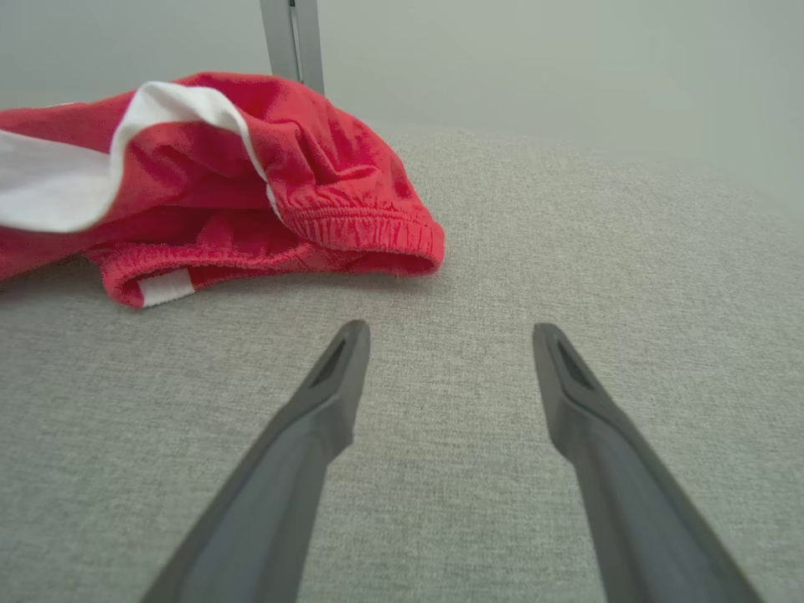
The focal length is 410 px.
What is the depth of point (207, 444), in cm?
13.9
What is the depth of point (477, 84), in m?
0.604
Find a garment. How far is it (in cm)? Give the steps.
Pixel: (234, 168)
Opposite edges: (149, 82), (174, 299)
Span in the image = sqrt((174 - 149)^2 + (299 - 82)^2) = 218 px
Physical span: about 8.6 cm
Depth = focal length * physical span / span in the image = 410 * 8.6 / 218 = 16.2 cm
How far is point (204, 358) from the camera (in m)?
0.160
